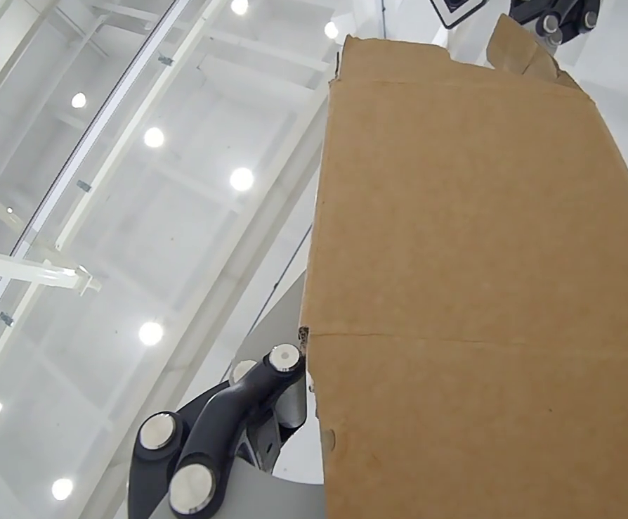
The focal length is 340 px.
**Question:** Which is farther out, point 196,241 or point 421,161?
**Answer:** Point 196,241.

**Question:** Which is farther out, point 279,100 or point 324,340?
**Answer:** Point 279,100.

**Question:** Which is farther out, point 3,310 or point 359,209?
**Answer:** Point 3,310.

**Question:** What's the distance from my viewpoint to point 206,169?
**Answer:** 3.66 m.

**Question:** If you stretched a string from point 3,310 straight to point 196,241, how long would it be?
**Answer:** 1.88 m.

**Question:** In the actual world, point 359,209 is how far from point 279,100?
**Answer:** 3.88 m.

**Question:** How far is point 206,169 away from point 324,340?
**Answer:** 3.90 m.

